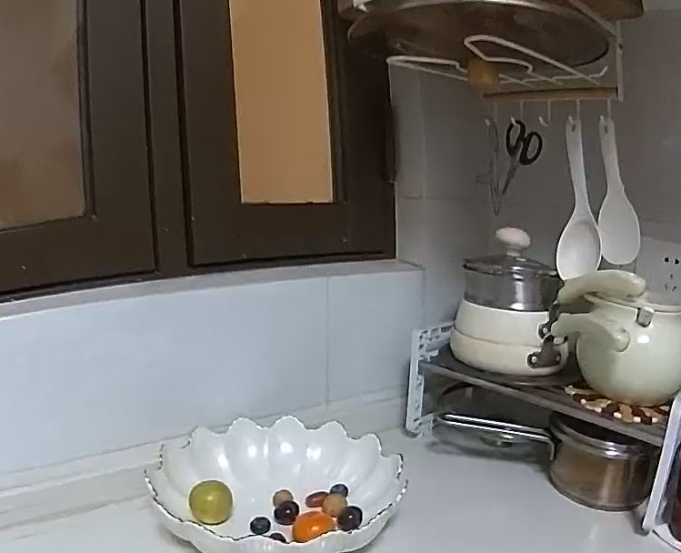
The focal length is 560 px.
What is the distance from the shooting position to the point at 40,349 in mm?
555

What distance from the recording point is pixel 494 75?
642 mm

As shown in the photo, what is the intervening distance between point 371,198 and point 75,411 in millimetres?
555

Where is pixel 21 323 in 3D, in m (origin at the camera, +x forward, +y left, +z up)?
(0.540, 0.345, -0.039)

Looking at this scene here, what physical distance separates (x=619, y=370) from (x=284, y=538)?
0.442 metres

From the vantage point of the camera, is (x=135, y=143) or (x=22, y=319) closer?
(x=22, y=319)

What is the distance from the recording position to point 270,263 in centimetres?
80.3

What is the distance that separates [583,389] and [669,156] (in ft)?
1.161

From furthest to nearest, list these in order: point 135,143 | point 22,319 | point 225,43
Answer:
point 225,43
point 135,143
point 22,319

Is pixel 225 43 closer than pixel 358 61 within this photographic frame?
Yes

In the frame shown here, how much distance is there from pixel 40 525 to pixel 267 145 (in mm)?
597

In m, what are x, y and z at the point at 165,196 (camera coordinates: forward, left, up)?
(0.702, 0.220, 0.109)

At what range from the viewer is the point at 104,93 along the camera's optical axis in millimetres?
641

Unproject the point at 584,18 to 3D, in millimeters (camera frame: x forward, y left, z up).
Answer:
(513, -266, 285)

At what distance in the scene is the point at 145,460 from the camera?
0.631 metres

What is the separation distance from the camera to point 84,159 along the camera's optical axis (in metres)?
0.644

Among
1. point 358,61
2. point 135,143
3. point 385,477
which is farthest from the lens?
point 358,61

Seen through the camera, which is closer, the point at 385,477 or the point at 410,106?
the point at 385,477

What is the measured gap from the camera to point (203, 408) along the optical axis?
2.250 ft

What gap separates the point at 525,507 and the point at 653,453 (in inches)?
7.27

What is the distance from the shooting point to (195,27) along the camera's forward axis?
2.301 ft

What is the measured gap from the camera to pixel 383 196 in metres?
0.918

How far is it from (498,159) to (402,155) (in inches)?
6.34
